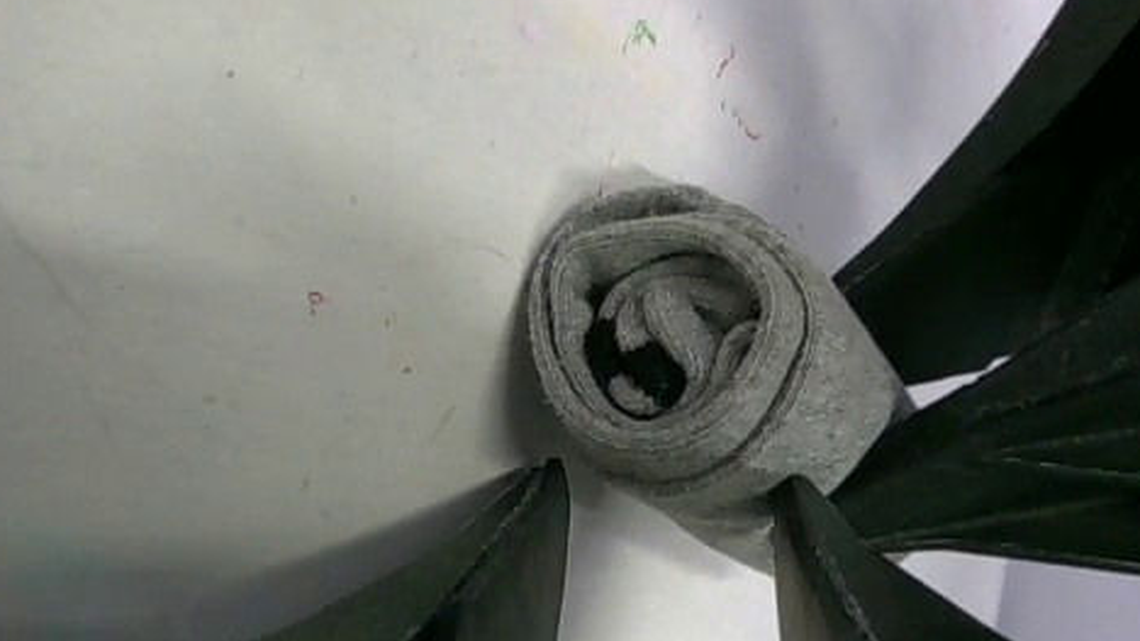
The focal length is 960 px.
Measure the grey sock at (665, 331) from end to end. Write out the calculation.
Actual size ≈ 5.7 cm
Edge pixels: (553, 233), (837, 481)
Size in pixels = √((837 − 553)² + (481 − 233)²) = 377 px
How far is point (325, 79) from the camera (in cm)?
10.5
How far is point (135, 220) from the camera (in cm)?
8.9
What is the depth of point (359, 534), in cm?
12.0
